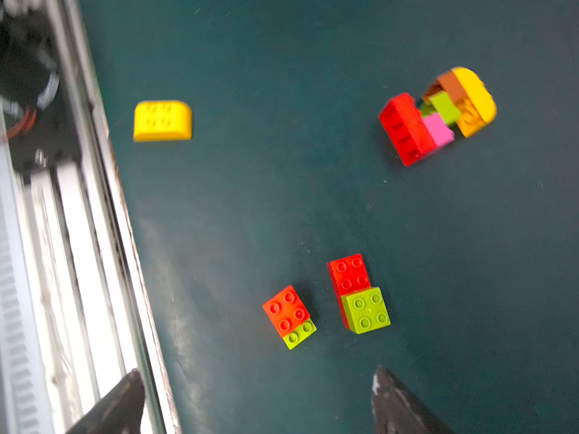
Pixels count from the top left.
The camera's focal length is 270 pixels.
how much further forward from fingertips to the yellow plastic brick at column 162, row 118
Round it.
26 centimeters
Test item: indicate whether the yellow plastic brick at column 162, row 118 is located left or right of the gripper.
Left
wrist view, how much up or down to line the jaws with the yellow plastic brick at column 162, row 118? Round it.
6 centimeters up
